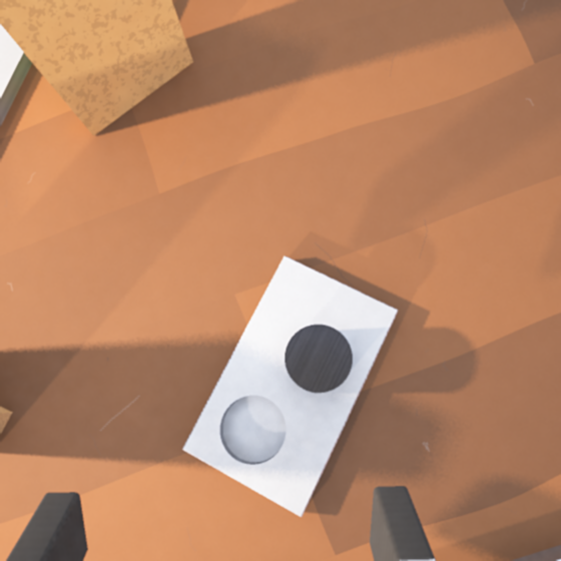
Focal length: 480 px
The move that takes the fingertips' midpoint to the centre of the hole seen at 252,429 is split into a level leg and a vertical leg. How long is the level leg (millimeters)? 19
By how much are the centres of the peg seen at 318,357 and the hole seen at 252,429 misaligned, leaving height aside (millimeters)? 37
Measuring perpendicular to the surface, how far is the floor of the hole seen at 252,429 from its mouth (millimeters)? 8
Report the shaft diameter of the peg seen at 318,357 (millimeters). 25
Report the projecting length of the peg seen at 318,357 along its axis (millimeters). 20
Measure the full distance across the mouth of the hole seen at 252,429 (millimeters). 26
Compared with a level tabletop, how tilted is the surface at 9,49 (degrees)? 0
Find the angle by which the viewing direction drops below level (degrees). 76
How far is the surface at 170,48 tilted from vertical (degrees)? 0
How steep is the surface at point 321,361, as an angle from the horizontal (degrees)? 0
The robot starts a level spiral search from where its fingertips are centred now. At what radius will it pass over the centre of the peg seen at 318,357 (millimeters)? 52
